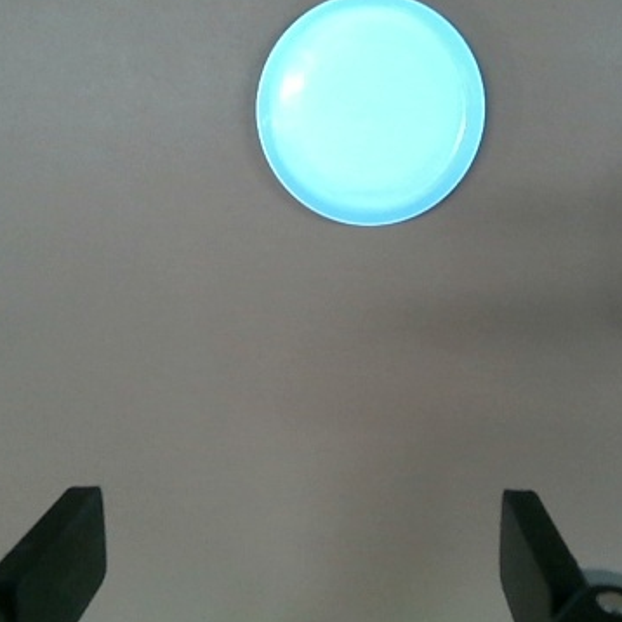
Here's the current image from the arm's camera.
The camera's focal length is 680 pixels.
The arm's lateral step to align the jaws with the blue plate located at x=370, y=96 is 0.032 meters right.
On the wrist cam picture, the blue plate is away from where the fingers aim, vertically, by 0.173 meters up.
Along where the gripper points, the separation between its tips and the blue plate is 0.410 meters.
